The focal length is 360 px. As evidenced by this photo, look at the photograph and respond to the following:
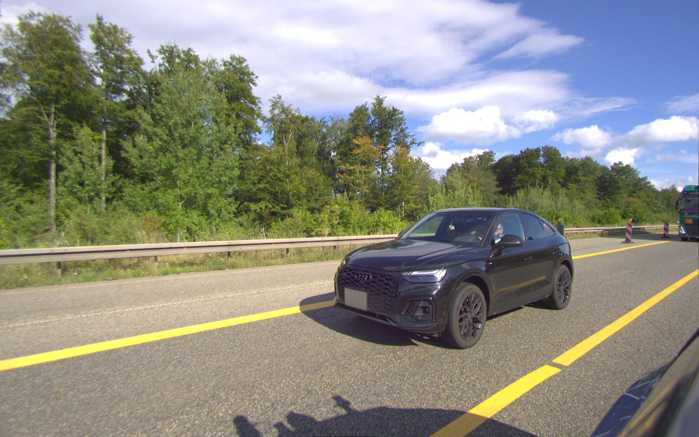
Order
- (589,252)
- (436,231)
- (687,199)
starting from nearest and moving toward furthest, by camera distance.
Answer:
(436,231)
(589,252)
(687,199)

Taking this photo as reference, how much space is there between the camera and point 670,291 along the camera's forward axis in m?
7.20

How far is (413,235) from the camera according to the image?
5.85 metres

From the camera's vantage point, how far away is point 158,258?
34.2ft

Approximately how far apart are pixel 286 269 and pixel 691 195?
2940 cm

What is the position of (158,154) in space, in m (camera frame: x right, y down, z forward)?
(-9.76, -3.00, 18.93)

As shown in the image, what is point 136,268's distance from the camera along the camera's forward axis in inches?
369

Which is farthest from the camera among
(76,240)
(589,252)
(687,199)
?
(687,199)

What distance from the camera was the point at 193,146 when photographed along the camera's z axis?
71.7 feet

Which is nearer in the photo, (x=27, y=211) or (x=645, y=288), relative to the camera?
(x=645, y=288)

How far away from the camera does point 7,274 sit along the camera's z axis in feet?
24.2

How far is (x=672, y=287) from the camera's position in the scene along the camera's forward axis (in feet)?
25.1

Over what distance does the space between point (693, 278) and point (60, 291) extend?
14.0 m

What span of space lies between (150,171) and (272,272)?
14.7 meters

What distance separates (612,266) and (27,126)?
5681cm

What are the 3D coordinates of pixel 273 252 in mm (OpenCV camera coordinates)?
(-2447, 1282, 12472)

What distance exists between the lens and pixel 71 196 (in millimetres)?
18848

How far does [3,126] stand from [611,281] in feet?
187

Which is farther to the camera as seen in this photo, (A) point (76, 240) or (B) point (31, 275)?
(A) point (76, 240)

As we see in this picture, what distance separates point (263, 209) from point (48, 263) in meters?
35.3

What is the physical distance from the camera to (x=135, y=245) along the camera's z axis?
8964 mm

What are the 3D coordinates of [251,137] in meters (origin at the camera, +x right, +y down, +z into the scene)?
(-12.65, -9.96, 48.93)

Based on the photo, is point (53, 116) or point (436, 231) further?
point (53, 116)
